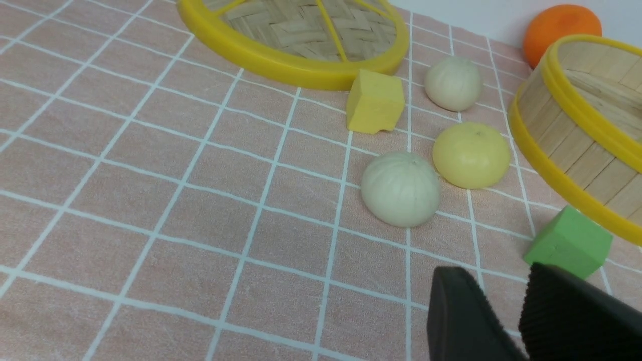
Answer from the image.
how far away is the off-white bun at pixel <401, 189> from the camera in this shot
Answer in a sentence.
The off-white bun at pixel <401, 189> appears at a camera distance of 27.7 cm.
which is deeper the spot at <487, 87> or the yellow bun at pixel <471, 155>
Answer in a sentence.
Checking the spot at <487, 87> against the yellow bun at pixel <471, 155>, the farther from the camera turns out to be the spot at <487, 87>.
How far does the camera sit from the spot at <295, 149>? Answer in a sentence.
The range from the camera to the spot at <295, 149> is 31.9 cm.
distance camera the basket wall at pixel <567, 146>
Answer in a sentence.
The estimated depth of the basket wall at pixel <567, 146> from the camera is 36.0 cm.
